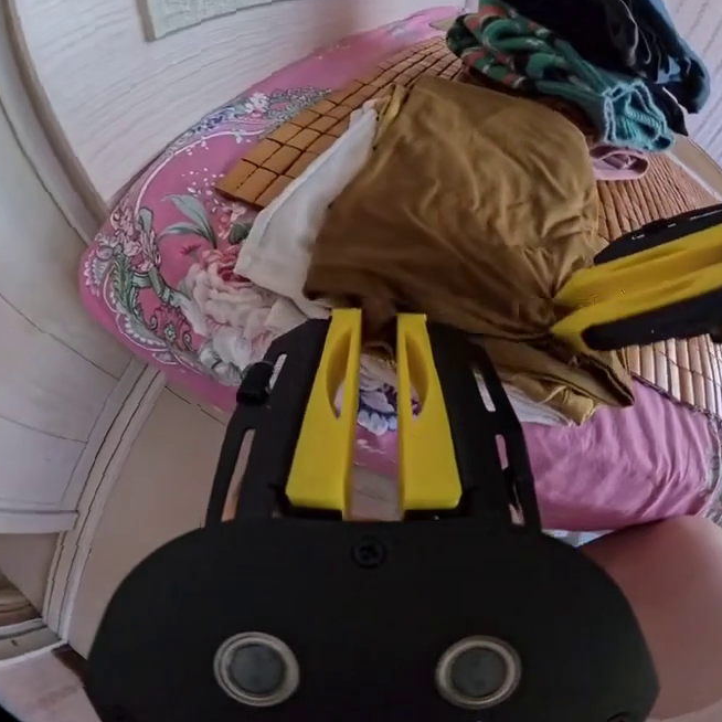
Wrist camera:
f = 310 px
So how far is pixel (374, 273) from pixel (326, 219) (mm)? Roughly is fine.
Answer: 52 mm
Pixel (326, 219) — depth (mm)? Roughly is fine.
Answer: 172 mm
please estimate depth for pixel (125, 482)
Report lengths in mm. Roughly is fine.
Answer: 595 mm
